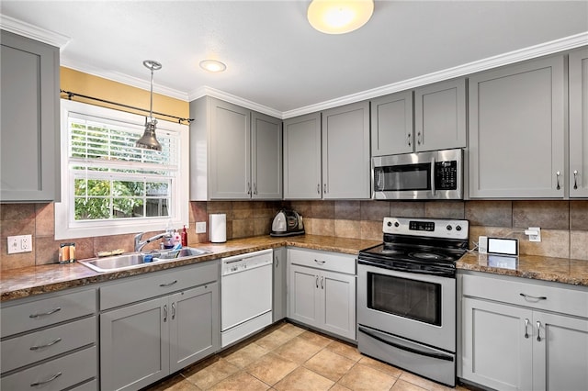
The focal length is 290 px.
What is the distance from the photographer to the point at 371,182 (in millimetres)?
2752

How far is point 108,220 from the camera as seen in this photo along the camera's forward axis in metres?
2.38

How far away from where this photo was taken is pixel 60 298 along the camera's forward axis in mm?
1623

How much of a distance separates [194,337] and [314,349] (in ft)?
3.43

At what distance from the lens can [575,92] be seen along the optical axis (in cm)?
187

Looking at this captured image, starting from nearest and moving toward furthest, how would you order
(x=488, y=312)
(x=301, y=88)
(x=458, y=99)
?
(x=488, y=312) → (x=458, y=99) → (x=301, y=88)

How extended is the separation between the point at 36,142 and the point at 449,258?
2928 millimetres

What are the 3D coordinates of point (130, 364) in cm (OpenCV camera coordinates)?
(-107, 111, 189)

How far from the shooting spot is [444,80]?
236cm

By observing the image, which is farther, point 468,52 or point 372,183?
point 372,183

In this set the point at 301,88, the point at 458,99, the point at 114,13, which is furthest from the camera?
the point at 301,88

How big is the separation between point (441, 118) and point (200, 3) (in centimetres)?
195

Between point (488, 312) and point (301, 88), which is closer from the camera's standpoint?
point (488, 312)

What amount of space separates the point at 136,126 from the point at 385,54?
2134 millimetres

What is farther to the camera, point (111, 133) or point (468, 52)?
point (111, 133)

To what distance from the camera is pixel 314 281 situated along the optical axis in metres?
2.81

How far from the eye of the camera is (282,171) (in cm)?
351

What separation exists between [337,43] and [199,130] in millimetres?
1544

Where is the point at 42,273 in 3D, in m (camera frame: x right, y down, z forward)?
(-1.57, 0.49, 1.81)

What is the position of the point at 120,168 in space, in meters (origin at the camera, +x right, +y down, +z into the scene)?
(-1.48, -0.23, 2.47)

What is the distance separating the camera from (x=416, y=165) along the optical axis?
2465 millimetres

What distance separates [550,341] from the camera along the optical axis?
1729 millimetres

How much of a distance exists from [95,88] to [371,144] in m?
2.40
